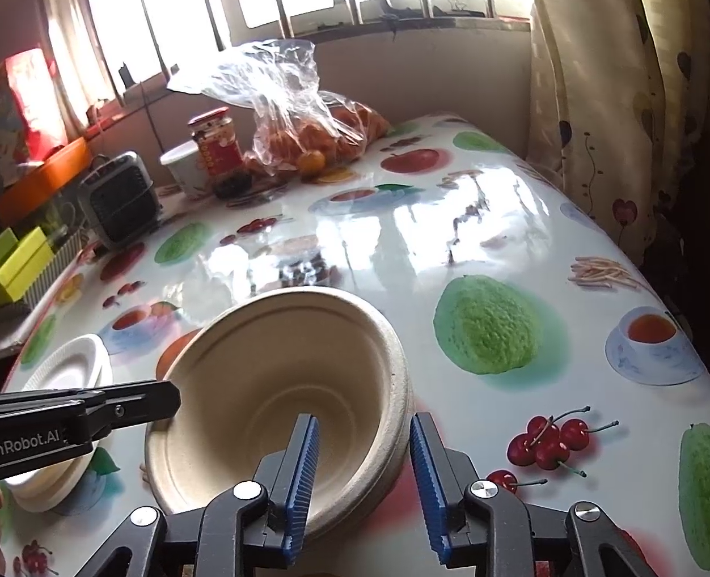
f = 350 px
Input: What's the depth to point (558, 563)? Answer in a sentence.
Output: Point (558, 563) has a depth from the camera of 52 millimeters.
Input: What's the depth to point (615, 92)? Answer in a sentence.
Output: Point (615, 92) has a depth from the camera of 338 millimeters.
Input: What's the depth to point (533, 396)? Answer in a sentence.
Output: Point (533, 396) has a depth from the camera of 174 millimeters.
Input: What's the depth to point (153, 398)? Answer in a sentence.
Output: Point (153, 398) has a depth from the camera of 140 millimeters.
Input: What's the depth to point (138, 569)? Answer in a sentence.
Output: Point (138, 569) has a depth from the camera of 40 millimeters.
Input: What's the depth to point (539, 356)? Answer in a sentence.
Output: Point (539, 356) has a depth from the camera of 192 millimeters.
